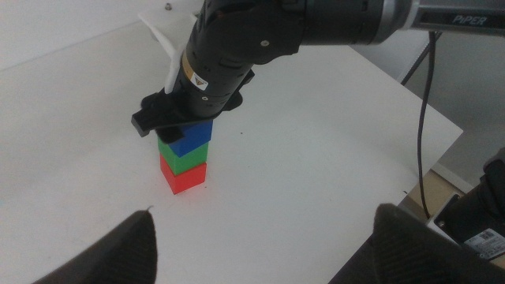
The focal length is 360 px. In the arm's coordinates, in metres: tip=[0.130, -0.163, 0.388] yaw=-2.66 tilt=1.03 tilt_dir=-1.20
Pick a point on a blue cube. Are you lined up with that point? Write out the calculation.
Blue cube: pixel (193, 136)
Going straight down, the gripper lands: below the picture
Gap right in the picture ≈ -0.035 m
Gap up in the picture ≈ 0.217 m
Picture right, in the arm's axes = (cos(yaw), sin(yaw)) = (cos(-2.66), sin(-2.66)) = (-0.886, -0.463)
Picture up, in the arm's axes = (-sin(yaw), cos(yaw)) = (0.463, -0.886)
Move = gap right × picture right + gap up × picture up = -0.035 × (-0.886, -0.463) + 0.217 × (0.463, -0.886) = (0.131, -0.176) m
Target = tip + move = (0.130, -0.163) + (0.131, -0.176) = (0.261, -0.339) m
Distance to move = √(0.131² + (-0.176)²) = 0.219 m
Lined up (within 0.02 m)? 0.219 ≥ 0.02, so no
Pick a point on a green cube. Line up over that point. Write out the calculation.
Green cube: pixel (180, 156)
Going straight down, the gripper lands: below the picture
Gap right in the picture ≈ -0.050 m
Gap up in the picture ≈ 0.208 m
Picture right, in the arm's axes = (cos(yaw), sin(yaw)) = (cos(-2.66), sin(-2.66)) = (-0.886, -0.463)
Picture up, in the arm's axes = (-sin(yaw), cos(yaw)) = (0.463, -0.886)
Move = gap right × picture right + gap up × picture up = -0.050 × (-0.886, -0.463) + 0.208 × (0.463, -0.886) = (0.141, -0.161) m
Target = tip + move = (0.130, -0.163) + (0.141, -0.161) = (0.271, -0.324) m
Distance to move = √(0.141² + (-0.161)²) = 0.214 m
Lined up already (within 0.02 m)? 0.214 ≥ 0.02, so no
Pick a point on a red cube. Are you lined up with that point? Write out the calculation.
Red cube: pixel (185, 175)
Going straight down, the gripper lands: below the picture
Gap right in the picture ≈ -0.042 m
Gap up in the picture ≈ 0.213 m
Picture right, in the arm's axes = (cos(yaw), sin(yaw)) = (cos(-2.66), sin(-2.66)) = (-0.886, -0.463)
Picture up, in the arm's axes = (-sin(yaw), cos(yaw)) = (0.463, -0.886)
Move = gap right × picture right + gap up × picture up = -0.042 × (-0.886, -0.463) + 0.213 × (0.463, -0.886) = (0.136, -0.169) m
Target = tip + move = (0.130, -0.163) + (0.136, -0.169) = (0.266, -0.332) m
Distance to move = √(0.136² + (-0.169)²) = 0.217 m
Lined up (within 0.02 m)? 0.217 ≥ 0.02, so no
